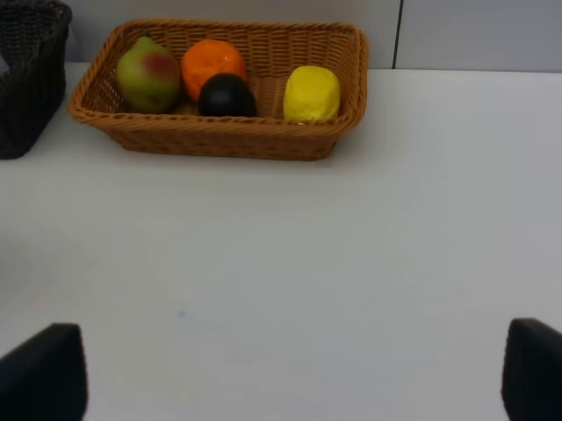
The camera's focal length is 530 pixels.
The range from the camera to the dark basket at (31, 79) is 21.3 in.
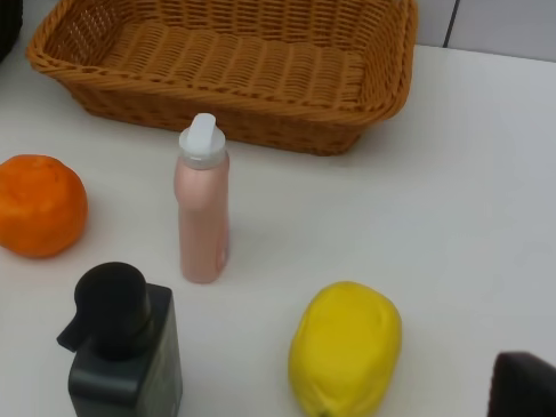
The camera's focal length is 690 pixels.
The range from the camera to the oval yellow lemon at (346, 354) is 14.6 in.
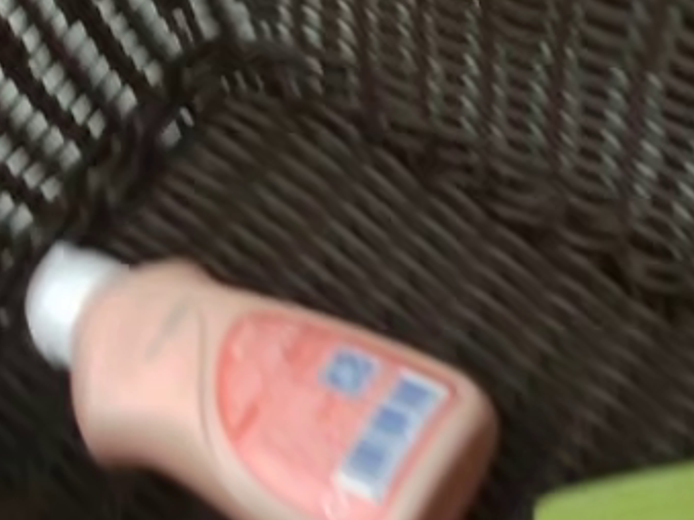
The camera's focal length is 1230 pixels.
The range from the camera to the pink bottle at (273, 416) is 9.9 in.
